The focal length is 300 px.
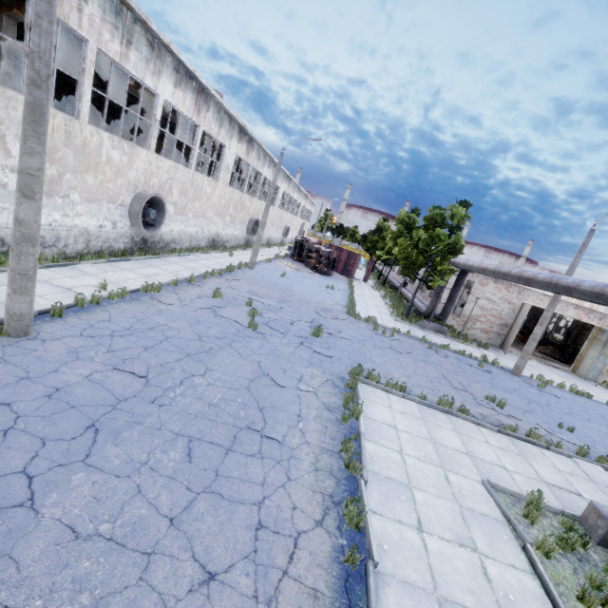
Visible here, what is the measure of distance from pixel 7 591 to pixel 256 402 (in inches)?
186

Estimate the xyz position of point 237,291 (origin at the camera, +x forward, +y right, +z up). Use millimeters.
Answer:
(16203, -3570, 684)

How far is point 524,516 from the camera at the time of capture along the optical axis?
6.40 meters

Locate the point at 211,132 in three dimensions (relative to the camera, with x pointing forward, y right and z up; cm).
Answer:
(1997, -608, 1126)

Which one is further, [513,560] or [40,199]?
[40,199]

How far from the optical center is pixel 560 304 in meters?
22.6

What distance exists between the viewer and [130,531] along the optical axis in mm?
3912

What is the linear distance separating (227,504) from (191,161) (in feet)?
64.6

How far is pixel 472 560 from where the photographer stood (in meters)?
5.06

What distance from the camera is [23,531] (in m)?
3.57

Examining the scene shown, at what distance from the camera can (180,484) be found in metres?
4.75

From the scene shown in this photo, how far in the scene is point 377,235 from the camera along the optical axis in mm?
52469

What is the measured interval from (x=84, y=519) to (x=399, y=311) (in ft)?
73.0

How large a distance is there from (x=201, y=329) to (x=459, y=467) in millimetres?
8443

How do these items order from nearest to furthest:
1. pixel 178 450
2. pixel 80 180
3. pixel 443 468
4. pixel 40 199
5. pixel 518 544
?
pixel 178 450, pixel 518 544, pixel 40 199, pixel 443 468, pixel 80 180

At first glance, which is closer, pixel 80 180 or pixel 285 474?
pixel 285 474

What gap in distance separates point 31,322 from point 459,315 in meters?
28.2

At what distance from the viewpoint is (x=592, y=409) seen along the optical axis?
1569 centimetres

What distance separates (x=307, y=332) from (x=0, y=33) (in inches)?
522

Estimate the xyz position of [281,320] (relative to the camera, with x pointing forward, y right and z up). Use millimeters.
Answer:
(13570, -997, -742)

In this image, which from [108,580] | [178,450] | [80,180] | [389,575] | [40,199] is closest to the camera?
[108,580]

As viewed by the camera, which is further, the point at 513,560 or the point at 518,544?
the point at 518,544

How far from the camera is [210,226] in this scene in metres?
24.3
